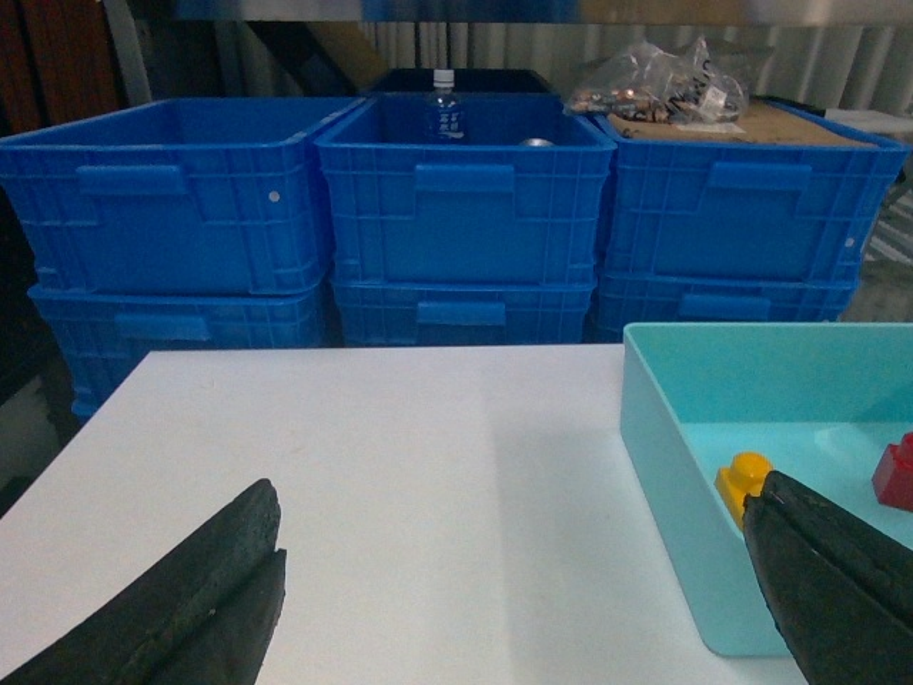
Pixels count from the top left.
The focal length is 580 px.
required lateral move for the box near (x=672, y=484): right
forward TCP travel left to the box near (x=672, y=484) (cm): 20
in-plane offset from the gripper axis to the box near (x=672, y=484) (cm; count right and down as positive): (12, 19)
